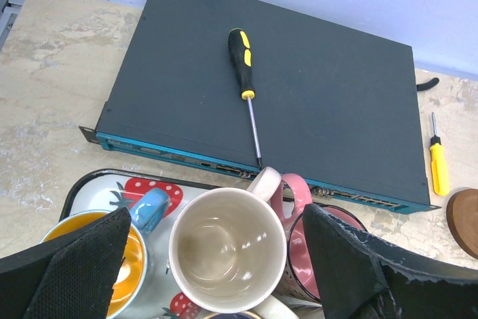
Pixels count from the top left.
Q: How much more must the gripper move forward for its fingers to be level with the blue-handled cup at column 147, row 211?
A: about 2.2 in
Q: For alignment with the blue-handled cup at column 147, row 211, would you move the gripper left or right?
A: left
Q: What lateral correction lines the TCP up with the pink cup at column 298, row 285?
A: 2.4 in to the right
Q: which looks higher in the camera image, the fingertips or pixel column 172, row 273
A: the fingertips
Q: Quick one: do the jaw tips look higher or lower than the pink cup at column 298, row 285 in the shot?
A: higher
